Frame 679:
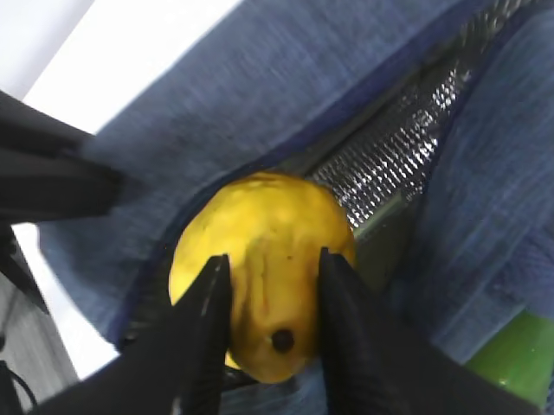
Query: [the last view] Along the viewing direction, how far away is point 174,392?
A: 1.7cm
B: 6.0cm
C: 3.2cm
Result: B
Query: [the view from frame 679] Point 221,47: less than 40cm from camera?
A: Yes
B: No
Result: A
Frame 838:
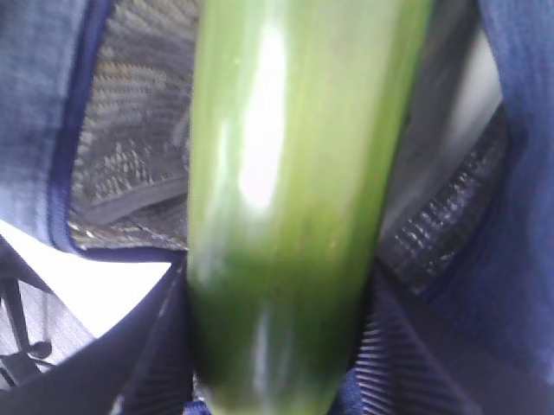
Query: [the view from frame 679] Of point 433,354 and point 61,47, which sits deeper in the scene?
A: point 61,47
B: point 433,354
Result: A
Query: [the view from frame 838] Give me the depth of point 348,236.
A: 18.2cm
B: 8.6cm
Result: B
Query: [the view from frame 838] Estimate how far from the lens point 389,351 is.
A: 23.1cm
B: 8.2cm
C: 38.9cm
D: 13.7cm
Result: B
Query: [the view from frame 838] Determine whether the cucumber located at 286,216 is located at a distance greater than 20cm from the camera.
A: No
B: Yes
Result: A
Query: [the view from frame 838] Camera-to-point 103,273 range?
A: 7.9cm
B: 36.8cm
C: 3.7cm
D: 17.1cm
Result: B
